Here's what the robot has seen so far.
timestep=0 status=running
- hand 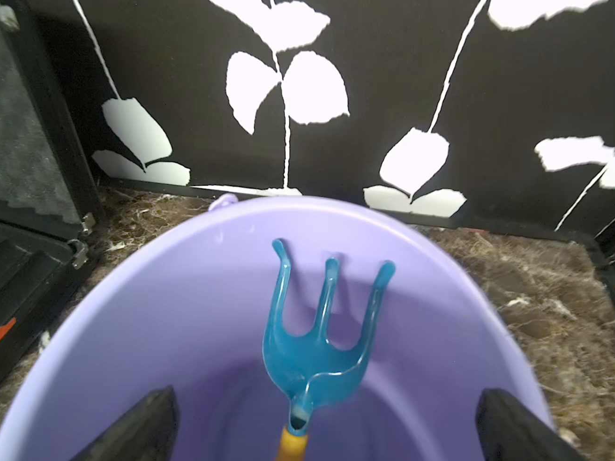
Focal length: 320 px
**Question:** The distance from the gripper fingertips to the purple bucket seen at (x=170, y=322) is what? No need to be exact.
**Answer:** About 0.13 m from the purple bucket seen at (x=170, y=322).

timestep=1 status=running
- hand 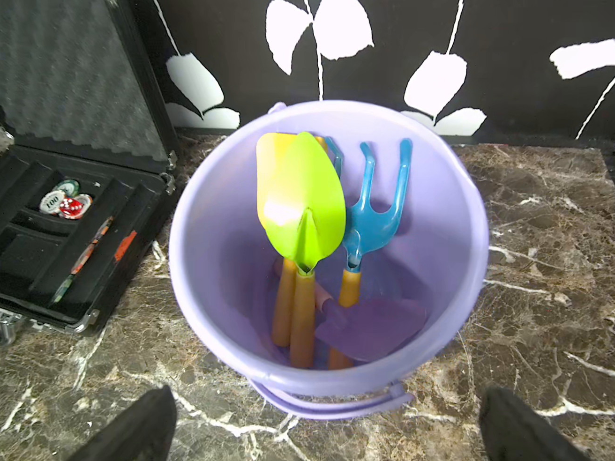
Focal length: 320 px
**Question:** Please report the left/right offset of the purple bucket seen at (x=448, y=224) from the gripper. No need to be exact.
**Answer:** Probably 0.09 m to the right.

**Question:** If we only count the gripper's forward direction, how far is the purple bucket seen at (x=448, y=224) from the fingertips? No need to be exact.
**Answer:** Something like 0.15 m.

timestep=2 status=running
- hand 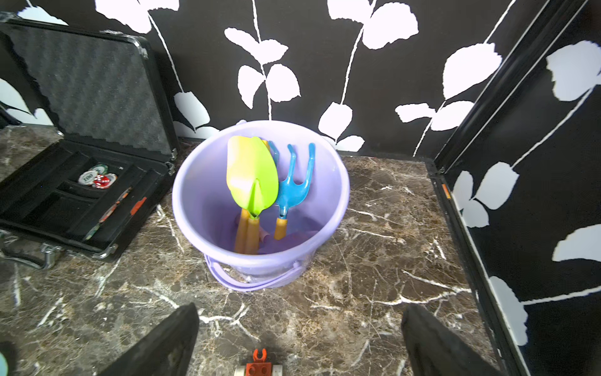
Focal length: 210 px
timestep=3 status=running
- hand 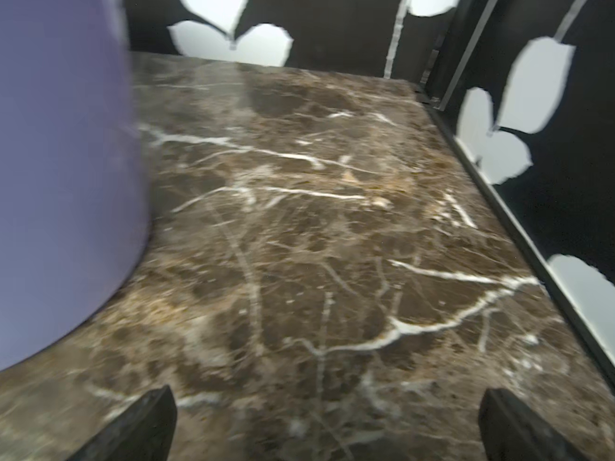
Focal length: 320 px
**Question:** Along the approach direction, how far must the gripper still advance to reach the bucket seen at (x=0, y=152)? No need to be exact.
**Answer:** 0.03 m ahead.

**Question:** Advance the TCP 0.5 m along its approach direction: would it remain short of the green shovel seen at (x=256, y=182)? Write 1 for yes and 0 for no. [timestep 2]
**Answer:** 0

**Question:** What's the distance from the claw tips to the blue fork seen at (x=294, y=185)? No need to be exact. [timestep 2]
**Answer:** About 0.25 m.

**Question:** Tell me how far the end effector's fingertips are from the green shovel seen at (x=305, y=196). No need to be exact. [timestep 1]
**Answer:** Close to 0.18 m.

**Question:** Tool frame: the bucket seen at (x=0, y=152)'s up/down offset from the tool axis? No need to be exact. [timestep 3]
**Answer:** Moving 0.06 m up aligns it.

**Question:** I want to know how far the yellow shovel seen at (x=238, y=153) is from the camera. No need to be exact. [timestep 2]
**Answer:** 0.31 m or so.

